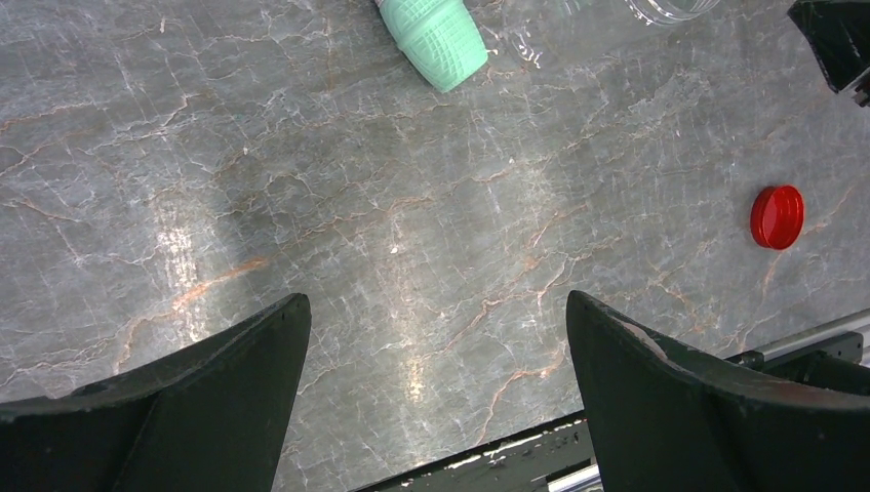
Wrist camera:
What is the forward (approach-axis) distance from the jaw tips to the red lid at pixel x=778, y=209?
22.2 cm
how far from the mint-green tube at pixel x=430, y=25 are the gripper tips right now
16.7 cm
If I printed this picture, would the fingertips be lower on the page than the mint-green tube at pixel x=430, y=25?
yes
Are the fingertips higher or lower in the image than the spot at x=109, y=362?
higher
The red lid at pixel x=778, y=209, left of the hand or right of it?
right
